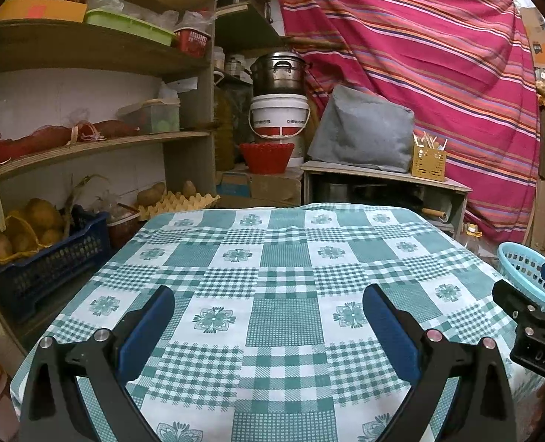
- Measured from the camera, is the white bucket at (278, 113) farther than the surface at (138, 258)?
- yes
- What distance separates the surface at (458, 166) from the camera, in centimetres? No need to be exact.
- 96 cm
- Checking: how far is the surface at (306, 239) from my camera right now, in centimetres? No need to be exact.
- 43 cm
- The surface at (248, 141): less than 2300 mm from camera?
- yes
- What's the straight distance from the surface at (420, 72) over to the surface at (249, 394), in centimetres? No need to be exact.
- 148 cm
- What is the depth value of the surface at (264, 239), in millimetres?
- 440 mm
